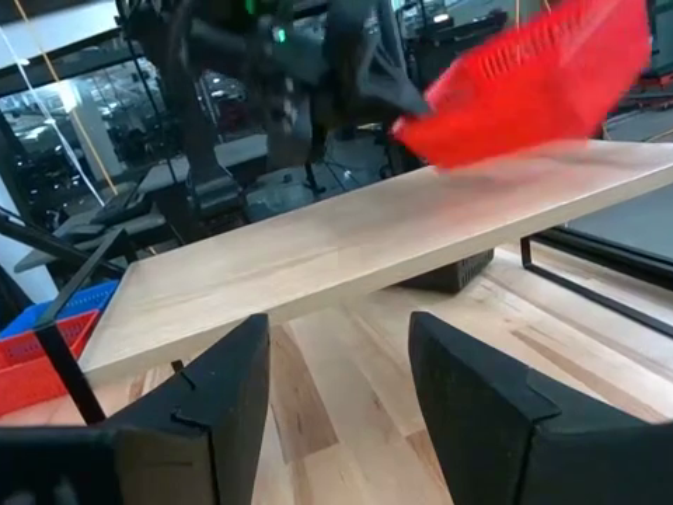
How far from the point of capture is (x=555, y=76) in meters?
0.274

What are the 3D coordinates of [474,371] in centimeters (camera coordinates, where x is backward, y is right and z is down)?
(-7.7, 2.3, 2.0)

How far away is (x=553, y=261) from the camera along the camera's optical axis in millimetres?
537

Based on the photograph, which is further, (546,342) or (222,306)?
(546,342)

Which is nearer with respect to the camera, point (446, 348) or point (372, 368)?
point (446, 348)

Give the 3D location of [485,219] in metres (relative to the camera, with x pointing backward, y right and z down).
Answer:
(-0.288, 0.091, -0.020)

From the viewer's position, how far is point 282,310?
0.251m

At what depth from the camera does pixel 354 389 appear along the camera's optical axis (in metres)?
0.408

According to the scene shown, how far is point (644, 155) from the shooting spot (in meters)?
0.325

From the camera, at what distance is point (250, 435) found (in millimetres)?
81

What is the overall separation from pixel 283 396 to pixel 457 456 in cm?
36.0

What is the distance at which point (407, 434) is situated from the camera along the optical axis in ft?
1.137

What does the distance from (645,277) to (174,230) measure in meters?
1.026

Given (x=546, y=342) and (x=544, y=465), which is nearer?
(x=544, y=465)

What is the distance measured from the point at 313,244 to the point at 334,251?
0.100 feet

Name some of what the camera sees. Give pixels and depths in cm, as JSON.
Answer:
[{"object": "plank", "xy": [405, 239], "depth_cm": 29.1}]

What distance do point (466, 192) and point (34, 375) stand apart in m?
0.521

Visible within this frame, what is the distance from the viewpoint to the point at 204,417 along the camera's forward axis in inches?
2.32
